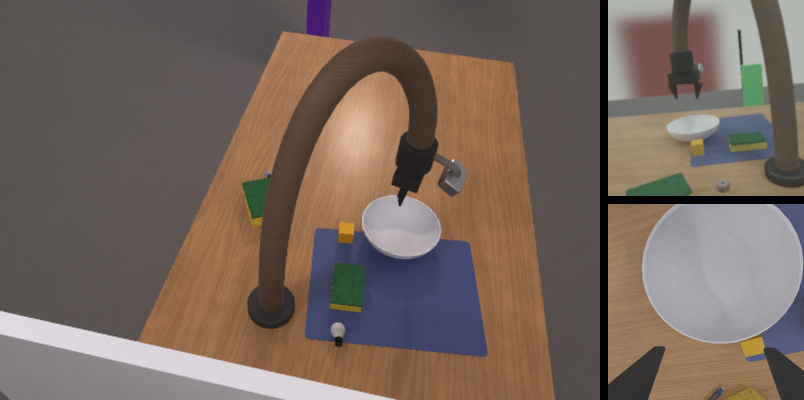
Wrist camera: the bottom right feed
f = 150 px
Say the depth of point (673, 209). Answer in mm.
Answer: About 131 millimetres
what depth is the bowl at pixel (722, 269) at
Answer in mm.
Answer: About 195 millimetres
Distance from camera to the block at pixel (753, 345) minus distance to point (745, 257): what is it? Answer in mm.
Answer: About 31 millimetres
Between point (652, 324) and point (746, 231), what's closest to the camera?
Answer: Point (746, 231)
